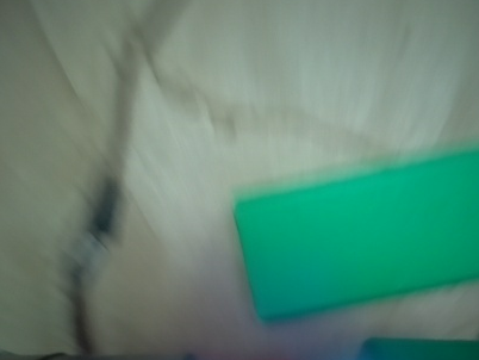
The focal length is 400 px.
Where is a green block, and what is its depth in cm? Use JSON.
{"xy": [404, 227], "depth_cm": 9.2}
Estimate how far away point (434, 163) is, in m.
0.091
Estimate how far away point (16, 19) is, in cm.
9.9
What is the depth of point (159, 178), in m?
0.102
